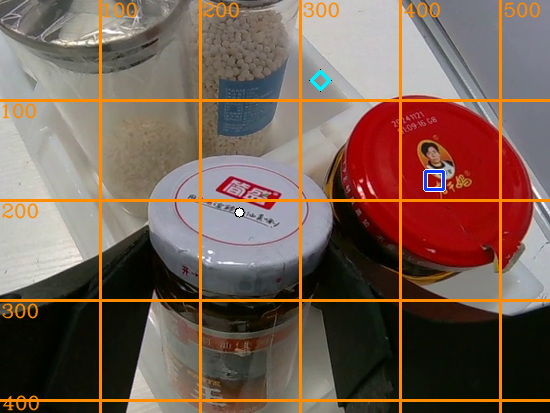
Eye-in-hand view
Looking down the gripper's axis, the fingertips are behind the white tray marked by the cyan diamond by 19.6 centimetres.
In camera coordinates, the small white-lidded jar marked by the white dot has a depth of 11.6 centimetres.
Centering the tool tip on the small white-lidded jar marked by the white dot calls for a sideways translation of 0.2 centimetres right.
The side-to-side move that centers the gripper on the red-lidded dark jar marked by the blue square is 6.6 centimetres right.
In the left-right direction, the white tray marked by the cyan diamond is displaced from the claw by 6.3 centimetres right.
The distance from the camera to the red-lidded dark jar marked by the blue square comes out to 11.9 centimetres.
